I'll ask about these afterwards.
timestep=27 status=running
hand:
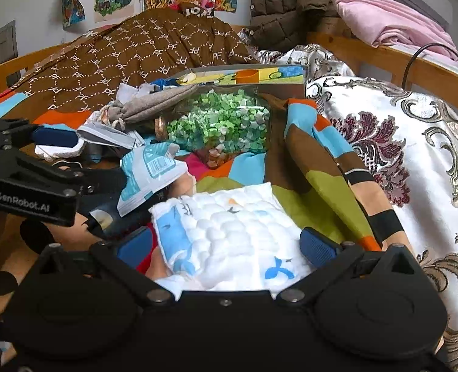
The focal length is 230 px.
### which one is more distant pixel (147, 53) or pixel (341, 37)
Pixel (147, 53).

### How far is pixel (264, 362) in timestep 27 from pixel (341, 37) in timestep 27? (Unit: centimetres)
About 73.6 centimeters.

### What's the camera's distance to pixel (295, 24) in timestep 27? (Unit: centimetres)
About 63.2 centimeters.

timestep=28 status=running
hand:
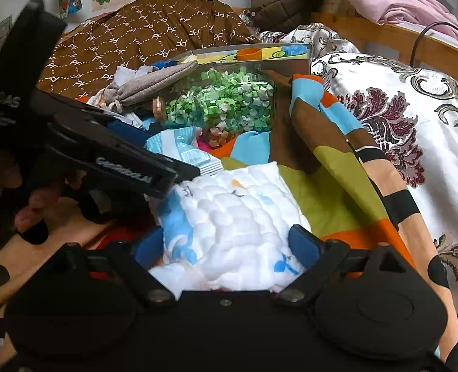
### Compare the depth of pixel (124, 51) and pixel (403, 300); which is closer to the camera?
Pixel (403, 300).

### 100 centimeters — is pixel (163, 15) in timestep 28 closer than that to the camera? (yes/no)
Yes.

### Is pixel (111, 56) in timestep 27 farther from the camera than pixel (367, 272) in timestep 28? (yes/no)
Yes.

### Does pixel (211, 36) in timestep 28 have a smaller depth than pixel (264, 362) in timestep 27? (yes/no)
No.

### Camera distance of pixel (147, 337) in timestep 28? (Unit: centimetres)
About 4.3 centimeters.

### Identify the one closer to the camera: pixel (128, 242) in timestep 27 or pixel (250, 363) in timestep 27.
Pixel (250, 363) in timestep 27.

